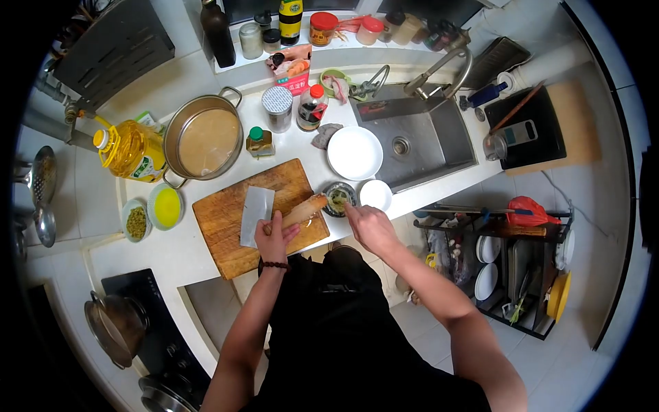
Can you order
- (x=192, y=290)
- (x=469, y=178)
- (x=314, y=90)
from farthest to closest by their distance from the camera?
(x=469, y=178), (x=192, y=290), (x=314, y=90)

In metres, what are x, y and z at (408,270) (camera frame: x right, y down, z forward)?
(0.152, 0.142, 0.400)

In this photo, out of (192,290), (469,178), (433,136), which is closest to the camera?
(192,290)

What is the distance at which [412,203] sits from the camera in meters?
0.759

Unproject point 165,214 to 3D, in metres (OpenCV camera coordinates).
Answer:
(-0.559, 0.042, 0.533)

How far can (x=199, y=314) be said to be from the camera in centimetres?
66.9

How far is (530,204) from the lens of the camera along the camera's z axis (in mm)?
692

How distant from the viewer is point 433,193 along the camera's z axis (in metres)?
0.774

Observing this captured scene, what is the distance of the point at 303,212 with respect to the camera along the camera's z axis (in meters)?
0.489

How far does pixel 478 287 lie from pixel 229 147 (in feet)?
4.798

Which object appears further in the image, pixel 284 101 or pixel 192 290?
pixel 192 290

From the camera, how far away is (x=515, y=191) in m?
0.938

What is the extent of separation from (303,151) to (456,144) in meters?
0.928

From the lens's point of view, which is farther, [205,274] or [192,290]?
[192,290]

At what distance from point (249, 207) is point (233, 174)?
0.127 meters

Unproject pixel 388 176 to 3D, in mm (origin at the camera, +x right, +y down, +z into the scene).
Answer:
(263, -122, 1001)

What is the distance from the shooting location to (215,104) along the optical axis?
57.3 centimetres

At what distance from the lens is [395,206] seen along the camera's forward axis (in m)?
0.748

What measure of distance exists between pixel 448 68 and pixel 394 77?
1.039 feet

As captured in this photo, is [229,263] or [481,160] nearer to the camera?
[229,263]

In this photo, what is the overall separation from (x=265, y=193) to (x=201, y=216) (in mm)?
235

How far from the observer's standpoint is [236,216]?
61.4 centimetres

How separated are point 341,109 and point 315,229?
0.426 m
